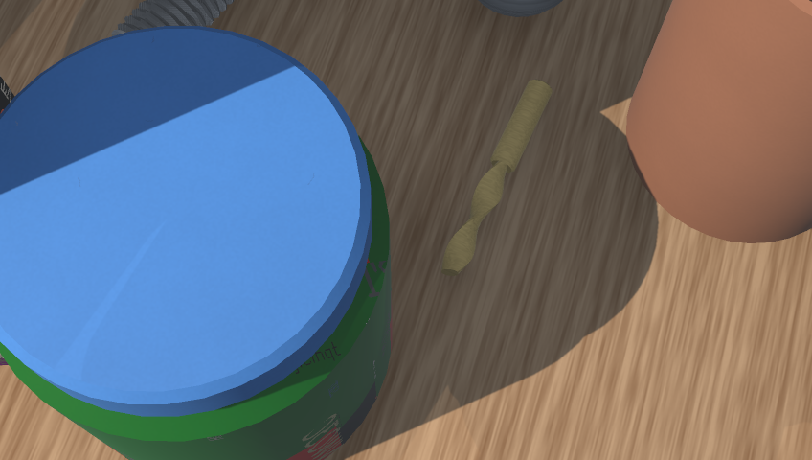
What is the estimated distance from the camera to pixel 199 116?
0.216 metres

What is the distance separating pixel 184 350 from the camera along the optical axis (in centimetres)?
19.8

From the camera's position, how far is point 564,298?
0.308 m

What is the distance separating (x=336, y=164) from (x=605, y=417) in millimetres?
127

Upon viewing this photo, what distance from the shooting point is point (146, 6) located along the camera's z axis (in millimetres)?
318

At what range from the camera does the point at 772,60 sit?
0.765 ft

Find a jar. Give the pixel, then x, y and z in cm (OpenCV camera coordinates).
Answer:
(193, 249), at (-4.1, 0.4, 20.5)

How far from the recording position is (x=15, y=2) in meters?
0.344

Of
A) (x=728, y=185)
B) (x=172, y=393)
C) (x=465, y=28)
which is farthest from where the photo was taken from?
(x=465, y=28)

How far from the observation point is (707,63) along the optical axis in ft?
0.835

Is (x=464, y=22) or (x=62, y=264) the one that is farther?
(x=464, y=22)

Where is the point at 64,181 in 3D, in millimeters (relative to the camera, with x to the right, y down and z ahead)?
(-68, -10, 210)

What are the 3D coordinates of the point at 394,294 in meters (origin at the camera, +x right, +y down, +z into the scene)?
(-0.003, 0.019, 0.308)

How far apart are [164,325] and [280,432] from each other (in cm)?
4.4

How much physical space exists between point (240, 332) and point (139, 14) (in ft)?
0.497

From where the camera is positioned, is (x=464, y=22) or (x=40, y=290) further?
(x=464, y=22)

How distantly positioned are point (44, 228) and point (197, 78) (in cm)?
4.3

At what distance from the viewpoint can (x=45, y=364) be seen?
0.646ft
